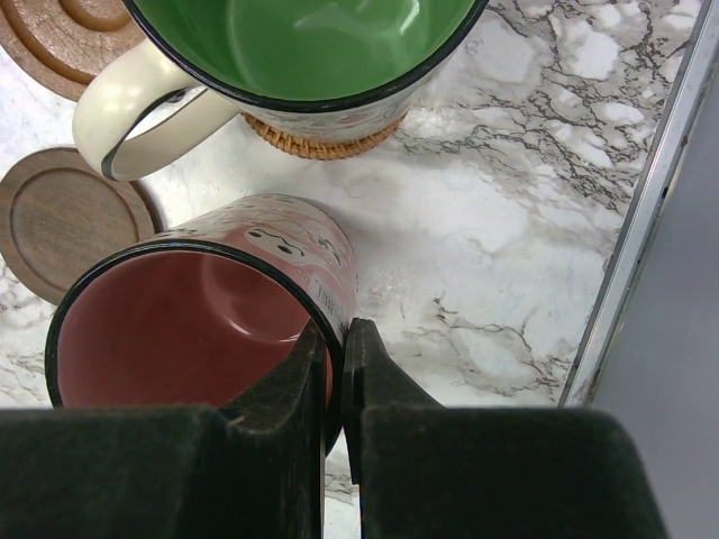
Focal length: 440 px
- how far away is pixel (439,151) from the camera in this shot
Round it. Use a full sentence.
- Measured from the camera, pixel (439,151) is 23 centimetres away.
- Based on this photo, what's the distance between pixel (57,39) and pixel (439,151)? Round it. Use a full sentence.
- The straight-line distance between pixel (57,39) and pixel (439,151) is 19 centimetres.
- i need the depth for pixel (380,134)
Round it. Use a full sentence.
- The camera is separated from pixel (380,134) by 22 centimetres.
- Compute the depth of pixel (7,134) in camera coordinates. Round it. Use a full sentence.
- The distance between the lens and pixel (7,134) is 23 centimetres.
